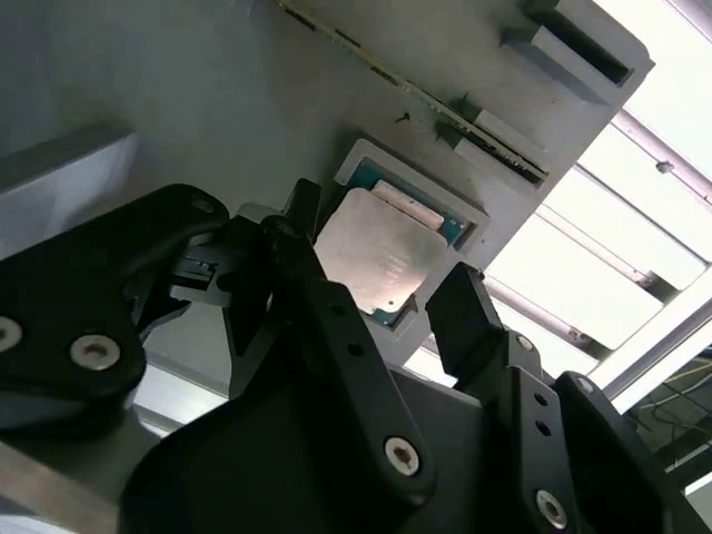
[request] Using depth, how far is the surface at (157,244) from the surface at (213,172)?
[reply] 82 millimetres
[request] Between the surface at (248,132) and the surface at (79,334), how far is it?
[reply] 111 millimetres
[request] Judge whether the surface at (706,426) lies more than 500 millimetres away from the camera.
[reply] yes
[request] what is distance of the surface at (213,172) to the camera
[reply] 165 millimetres
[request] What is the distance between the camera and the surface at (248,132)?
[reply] 158 millimetres
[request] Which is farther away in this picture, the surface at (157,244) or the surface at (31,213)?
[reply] the surface at (31,213)
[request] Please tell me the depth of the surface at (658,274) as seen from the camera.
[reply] 194 millimetres
